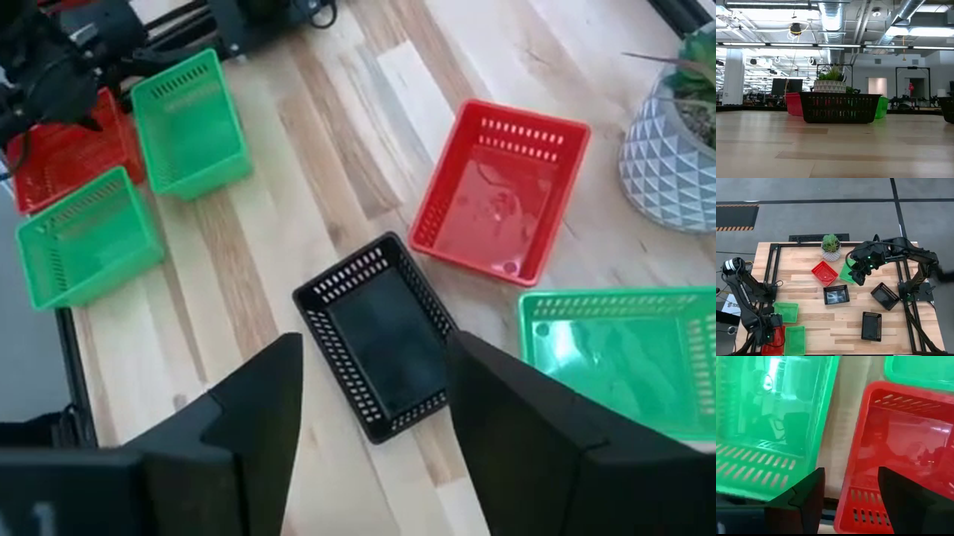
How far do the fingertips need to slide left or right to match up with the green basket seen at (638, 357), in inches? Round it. Right: 10 inches
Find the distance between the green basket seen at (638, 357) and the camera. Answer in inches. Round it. 16 inches
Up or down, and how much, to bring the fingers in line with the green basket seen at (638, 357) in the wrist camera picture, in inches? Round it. Down: 6 inches
